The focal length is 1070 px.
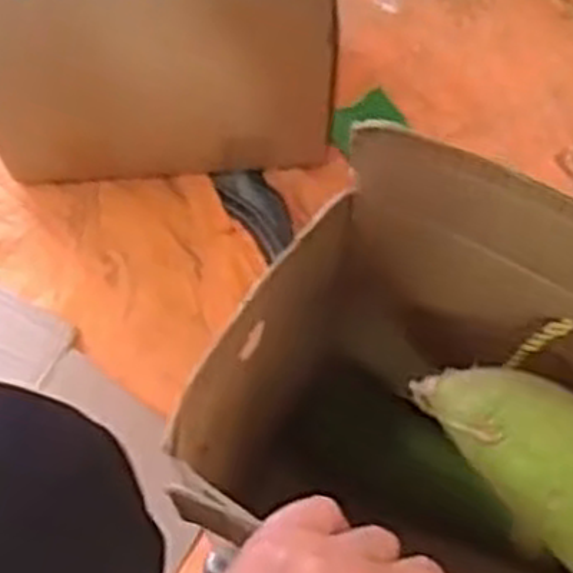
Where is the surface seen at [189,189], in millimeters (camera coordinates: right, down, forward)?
(-78, -79, 870)

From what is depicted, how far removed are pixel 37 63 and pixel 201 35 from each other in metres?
0.11

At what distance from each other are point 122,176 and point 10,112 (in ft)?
0.43

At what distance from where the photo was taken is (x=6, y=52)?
27.17 inches

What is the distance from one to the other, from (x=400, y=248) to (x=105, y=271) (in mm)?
406

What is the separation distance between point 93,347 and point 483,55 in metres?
0.42

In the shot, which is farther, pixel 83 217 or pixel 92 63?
pixel 83 217

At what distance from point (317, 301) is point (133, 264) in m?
0.33

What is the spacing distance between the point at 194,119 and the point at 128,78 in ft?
0.25

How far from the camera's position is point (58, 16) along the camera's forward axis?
2.158 feet

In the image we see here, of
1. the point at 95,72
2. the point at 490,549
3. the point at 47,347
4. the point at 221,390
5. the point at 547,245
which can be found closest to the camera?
the point at 547,245

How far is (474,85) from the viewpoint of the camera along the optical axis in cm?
92.0

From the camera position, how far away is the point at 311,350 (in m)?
0.58

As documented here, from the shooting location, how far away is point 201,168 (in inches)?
34.70

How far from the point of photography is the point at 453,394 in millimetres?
439

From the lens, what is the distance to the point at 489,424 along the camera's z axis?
0.43m

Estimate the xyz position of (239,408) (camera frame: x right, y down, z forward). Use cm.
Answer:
(-2.2, 5.8, 51.5)

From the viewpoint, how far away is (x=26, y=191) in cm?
87.2

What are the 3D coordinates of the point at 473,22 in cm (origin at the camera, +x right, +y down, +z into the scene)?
(16.6, -23.5, 94.0)

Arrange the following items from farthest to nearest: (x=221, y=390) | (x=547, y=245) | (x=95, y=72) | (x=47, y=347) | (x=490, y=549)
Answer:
(x=47, y=347) → (x=95, y=72) → (x=490, y=549) → (x=221, y=390) → (x=547, y=245)

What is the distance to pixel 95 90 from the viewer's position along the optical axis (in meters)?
0.75

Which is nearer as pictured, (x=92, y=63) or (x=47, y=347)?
(x=92, y=63)

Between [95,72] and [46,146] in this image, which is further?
[46,146]
